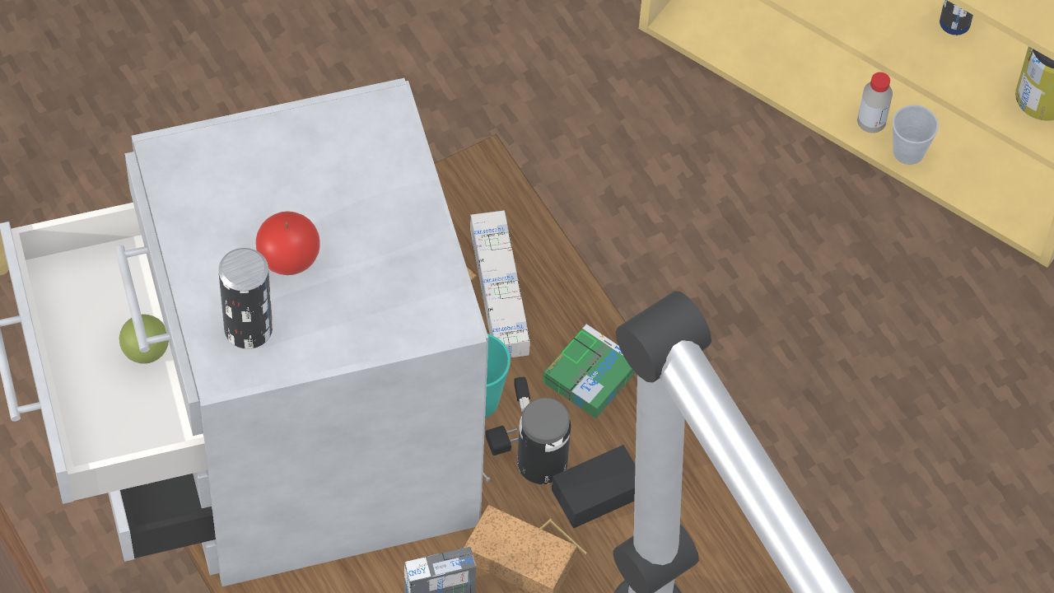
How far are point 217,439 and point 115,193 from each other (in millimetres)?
1585

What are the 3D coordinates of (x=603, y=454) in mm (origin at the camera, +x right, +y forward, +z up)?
(93, 3969, -193)

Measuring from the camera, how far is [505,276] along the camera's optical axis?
4093 mm

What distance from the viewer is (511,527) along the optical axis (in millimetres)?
3912

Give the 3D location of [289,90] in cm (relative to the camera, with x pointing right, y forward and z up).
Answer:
(-38.2, 521.7, 33.2)

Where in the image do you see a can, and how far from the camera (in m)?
(245,298), 3.450 m

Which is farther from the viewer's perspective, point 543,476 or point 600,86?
point 600,86

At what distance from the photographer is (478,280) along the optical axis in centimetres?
413.2

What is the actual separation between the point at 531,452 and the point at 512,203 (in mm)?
413

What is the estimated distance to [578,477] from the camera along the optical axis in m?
3.95

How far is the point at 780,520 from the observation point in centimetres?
326.8

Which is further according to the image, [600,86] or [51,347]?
[600,86]

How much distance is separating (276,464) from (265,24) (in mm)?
1733

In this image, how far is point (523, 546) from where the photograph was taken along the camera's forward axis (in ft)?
12.79

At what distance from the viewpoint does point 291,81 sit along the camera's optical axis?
17.142 ft

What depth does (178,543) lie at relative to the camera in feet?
12.50

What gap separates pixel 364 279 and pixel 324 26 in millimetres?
1741

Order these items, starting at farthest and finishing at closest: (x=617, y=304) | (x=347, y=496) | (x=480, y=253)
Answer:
(x=617, y=304)
(x=480, y=253)
(x=347, y=496)
